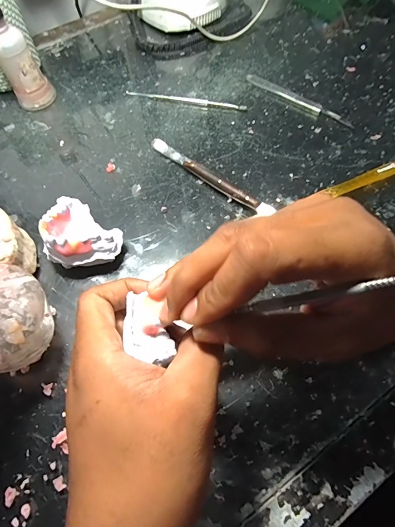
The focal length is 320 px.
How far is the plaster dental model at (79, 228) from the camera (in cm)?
26.5
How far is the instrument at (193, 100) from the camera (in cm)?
36.9
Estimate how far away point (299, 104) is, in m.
0.356
